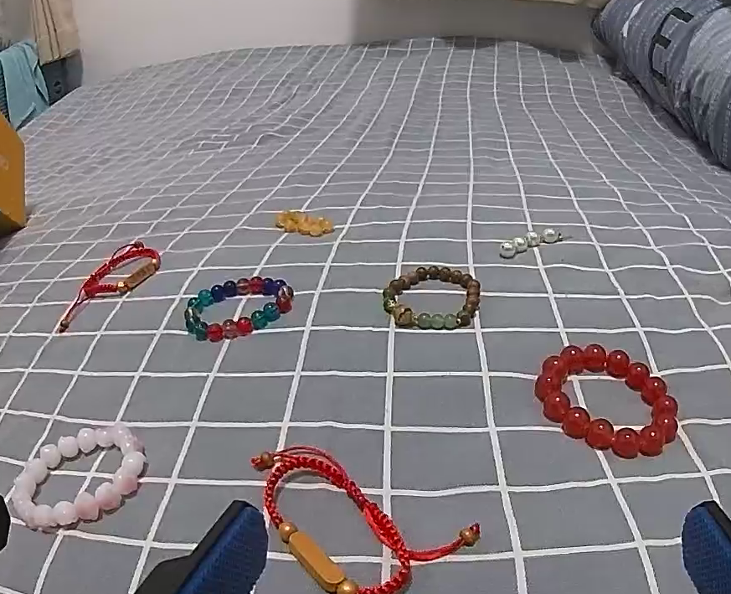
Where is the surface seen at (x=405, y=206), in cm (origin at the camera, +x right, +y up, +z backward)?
(3.4, 8.0, -45.4)

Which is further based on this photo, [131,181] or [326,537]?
[131,181]

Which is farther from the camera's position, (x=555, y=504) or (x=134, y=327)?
(x=134, y=327)

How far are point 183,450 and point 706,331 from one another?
30.9 cm

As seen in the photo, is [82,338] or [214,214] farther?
[214,214]

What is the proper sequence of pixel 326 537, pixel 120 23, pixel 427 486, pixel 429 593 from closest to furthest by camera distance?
pixel 429 593 < pixel 326 537 < pixel 427 486 < pixel 120 23

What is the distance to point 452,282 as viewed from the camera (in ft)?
1.092

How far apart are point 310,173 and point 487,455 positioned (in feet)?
1.387

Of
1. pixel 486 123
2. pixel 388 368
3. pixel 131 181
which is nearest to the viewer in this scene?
pixel 388 368

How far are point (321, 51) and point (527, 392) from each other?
3.695 feet

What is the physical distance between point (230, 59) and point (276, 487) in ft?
3.939

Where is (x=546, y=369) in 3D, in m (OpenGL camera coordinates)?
(0.095, -0.037, -0.257)

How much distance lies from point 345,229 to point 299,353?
6.33 inches

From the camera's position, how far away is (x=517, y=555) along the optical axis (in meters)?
0.168

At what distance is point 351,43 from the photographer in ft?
3.910

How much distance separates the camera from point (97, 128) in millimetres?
952

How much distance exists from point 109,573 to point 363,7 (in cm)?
127.1

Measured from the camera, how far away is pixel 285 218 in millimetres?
440

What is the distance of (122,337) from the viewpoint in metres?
0.314

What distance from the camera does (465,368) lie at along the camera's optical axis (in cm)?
26.6

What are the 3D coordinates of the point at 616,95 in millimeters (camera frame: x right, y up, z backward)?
(469, 415, -879)

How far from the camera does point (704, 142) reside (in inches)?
26.38

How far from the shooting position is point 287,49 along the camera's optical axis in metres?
1.177
